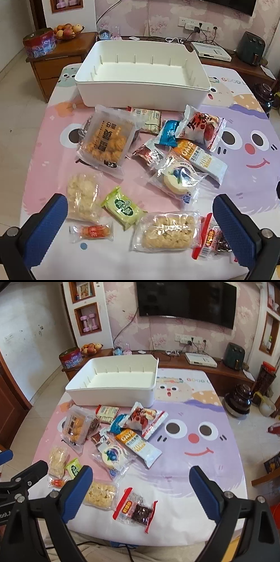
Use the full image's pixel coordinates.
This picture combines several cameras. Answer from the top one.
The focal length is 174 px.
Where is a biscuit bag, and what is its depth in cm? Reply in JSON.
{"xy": [106, 141], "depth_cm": 30.2}
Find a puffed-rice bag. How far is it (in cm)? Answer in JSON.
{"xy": [166, 230], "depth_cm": 24.1}
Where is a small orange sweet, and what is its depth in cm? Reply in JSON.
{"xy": [92, 232], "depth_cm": 24.3}
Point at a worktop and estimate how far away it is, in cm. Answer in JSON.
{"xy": [259, 176], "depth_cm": 32.2}
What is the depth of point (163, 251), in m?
0.247
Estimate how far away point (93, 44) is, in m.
1.148
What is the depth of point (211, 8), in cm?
106.9
